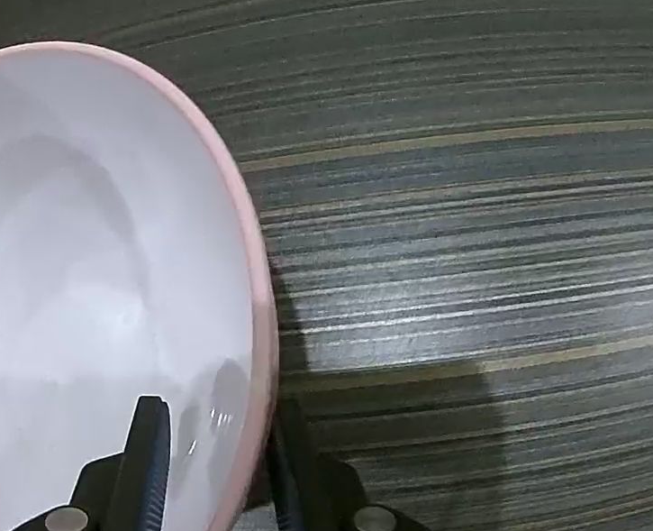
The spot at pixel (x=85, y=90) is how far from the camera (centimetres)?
12.4 cm.
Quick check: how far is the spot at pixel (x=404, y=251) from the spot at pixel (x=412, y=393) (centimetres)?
4.4 cm.
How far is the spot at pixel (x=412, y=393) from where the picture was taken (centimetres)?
16.8 cm.
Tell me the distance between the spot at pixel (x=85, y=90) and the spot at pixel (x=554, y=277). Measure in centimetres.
15.1 cm.
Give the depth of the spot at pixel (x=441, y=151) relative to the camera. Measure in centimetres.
18.3 cm.
